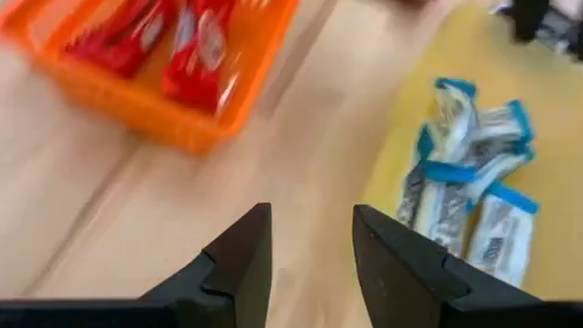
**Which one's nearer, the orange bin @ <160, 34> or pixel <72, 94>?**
pixel <72, 94>

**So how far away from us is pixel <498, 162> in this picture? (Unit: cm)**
27.0 centimetres

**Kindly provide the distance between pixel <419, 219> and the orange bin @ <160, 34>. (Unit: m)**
0.193 metres

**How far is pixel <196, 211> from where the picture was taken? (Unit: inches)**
8.1 inches

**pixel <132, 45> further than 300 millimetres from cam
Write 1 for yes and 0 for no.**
0

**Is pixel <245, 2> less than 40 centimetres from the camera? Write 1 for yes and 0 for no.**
1

